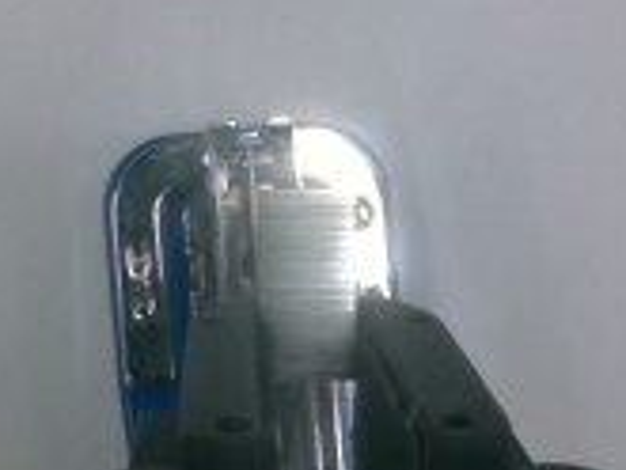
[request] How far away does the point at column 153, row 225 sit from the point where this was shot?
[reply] 0.154 m
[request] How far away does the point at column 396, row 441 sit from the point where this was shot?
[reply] 0.081 m
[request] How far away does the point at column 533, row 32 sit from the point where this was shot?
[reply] 0.183 m
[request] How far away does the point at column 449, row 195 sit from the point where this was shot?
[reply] 0.177 m
